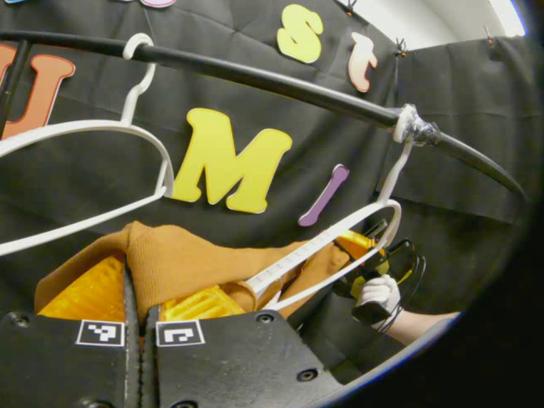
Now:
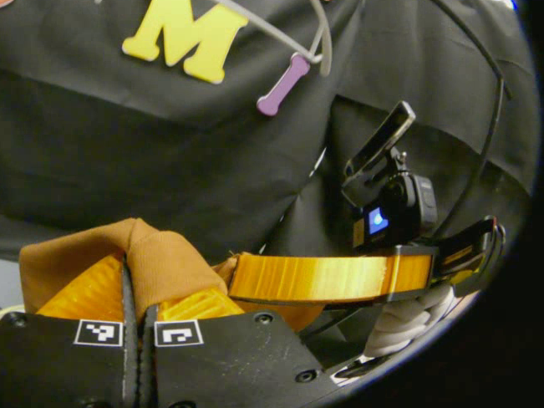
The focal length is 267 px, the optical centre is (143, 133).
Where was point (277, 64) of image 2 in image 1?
[318, 180]
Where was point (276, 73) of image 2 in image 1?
[317, 189]
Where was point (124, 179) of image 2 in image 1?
hidden
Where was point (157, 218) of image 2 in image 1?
hidden
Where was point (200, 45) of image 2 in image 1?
[244, 179]
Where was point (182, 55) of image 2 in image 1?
[225, 192]
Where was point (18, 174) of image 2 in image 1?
hidden
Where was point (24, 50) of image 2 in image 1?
[56, 194]
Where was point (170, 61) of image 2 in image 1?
[212, 200]
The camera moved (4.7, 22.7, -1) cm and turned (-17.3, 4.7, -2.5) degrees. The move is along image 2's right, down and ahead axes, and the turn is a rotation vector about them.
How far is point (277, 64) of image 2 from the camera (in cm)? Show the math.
In image 1: (318, 180)
Lens distortion: too large to triangulate
Depth ≈ 79.0 cm
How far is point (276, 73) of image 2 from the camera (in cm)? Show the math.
In image 1: (317, 189)
Lens distortion: too large to triangulate
Depth ≈ 80.8 cm
